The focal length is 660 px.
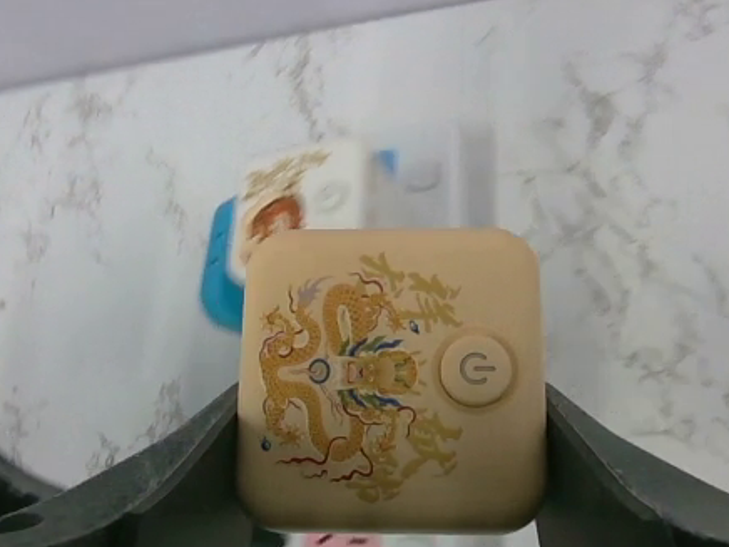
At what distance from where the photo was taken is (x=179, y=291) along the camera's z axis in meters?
0.37

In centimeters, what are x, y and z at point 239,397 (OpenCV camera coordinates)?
(-2.3, 2.3, 12.0)

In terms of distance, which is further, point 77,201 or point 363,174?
point 77,201

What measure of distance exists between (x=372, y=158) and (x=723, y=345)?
162 mm

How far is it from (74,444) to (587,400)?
272mm

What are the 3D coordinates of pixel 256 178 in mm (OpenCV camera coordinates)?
(-43, -38, 265)

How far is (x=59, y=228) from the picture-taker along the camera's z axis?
43.0cm

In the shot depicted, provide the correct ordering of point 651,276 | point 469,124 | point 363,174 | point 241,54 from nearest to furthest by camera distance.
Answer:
1. point 363,174
2. point 651,276
3. point 469,124
4. point 241,54

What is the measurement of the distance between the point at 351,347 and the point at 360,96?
0.29 m

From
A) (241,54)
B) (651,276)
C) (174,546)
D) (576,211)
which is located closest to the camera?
(174,546)

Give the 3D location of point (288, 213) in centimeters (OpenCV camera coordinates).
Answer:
(-2.9, -2.3, 25.2)

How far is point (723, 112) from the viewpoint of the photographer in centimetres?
29.7

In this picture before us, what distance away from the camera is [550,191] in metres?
0.31

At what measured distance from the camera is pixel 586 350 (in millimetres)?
279

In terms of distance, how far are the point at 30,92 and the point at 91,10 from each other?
0.364 ft

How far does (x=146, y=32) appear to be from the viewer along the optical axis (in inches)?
17.10

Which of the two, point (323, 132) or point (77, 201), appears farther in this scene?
point (77, 201)

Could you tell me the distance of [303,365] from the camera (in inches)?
4.66

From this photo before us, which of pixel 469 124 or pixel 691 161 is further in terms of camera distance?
pixel 469 124

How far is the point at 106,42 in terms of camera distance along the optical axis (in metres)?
0.45

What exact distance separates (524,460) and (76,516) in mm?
69

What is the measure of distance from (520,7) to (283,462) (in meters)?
0.32

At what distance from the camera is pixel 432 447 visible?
0.364ft
